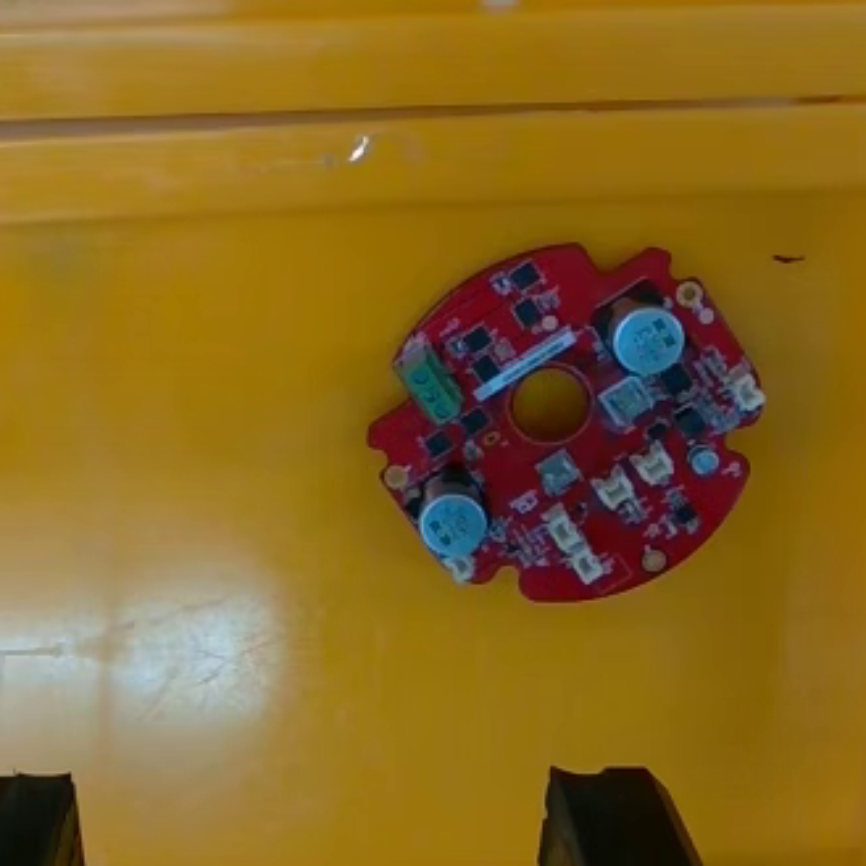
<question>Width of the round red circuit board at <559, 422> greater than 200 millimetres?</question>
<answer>No</answer>
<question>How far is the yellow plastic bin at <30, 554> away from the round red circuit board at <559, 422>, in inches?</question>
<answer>Approximately 5.6 inches.</answer>
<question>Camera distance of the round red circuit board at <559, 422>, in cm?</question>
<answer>I'd say 26.2 centimetres.</answer>
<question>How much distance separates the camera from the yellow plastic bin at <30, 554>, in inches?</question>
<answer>That's 10.8 inches.</answer>
